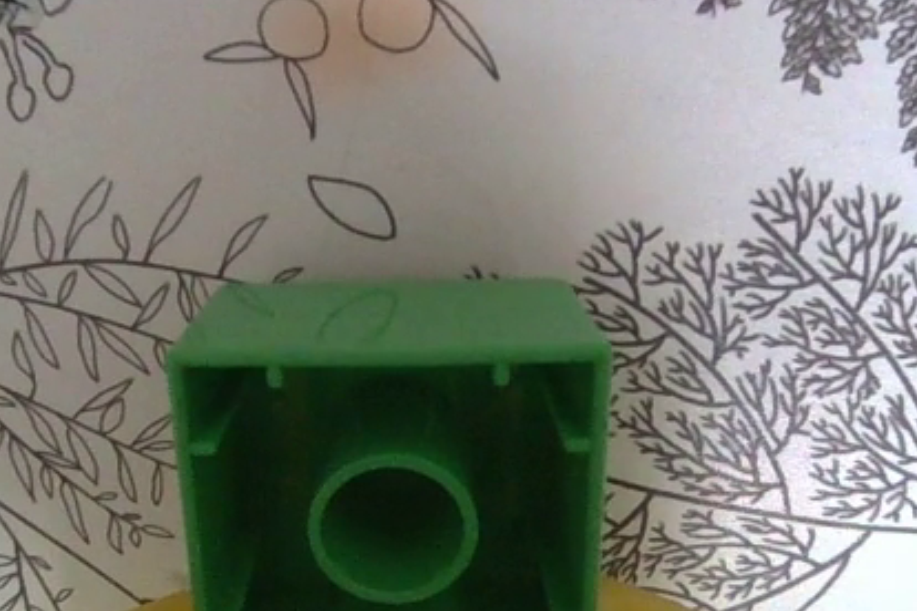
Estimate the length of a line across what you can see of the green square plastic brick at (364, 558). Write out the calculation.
Physical span ≈ 3.2 cm
Edge pixels: (191, 558), (596, 558)
Span in the image = 596 − 191 = 405 px
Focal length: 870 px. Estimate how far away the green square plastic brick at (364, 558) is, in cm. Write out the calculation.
Depth = focal length × physical span / span in the image = 870 × 3.2 / 405 = 6.9 cm
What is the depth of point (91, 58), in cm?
7.7
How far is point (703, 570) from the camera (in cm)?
9.1
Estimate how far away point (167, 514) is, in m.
0.09
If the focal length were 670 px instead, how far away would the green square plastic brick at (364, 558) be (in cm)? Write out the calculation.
Depth = focal length × physical span / span in the image = 670 × 3.2 / 405 = 5.3 cm
